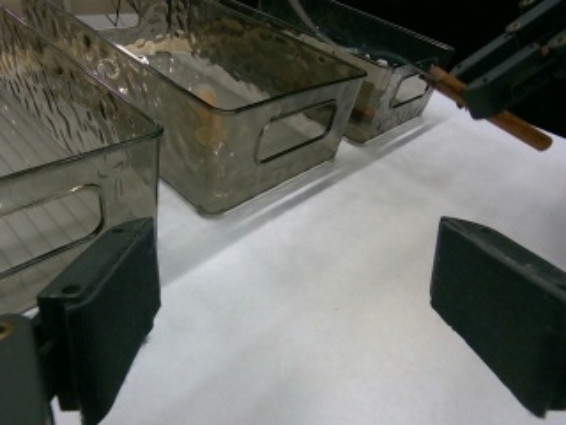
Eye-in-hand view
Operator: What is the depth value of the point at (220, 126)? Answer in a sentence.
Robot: The z-distance from the camera to the point at (220, 126) is 20.4 cm.
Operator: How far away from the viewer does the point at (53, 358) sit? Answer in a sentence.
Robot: The distance between the camera and the point at (53, 358) comes out to 6.3 cm.
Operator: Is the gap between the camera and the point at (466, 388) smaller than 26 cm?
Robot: Yep.
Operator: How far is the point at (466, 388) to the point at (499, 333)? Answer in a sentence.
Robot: The distance separating the point at (466, 388) and the point at (499, 333) is roughly 14.0 cm.
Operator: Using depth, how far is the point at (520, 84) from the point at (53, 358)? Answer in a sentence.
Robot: Measured point to point, the point at (520, 84) and the point at (53, 358) are 23.7 cm apart.
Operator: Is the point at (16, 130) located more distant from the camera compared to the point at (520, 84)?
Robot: Yep.
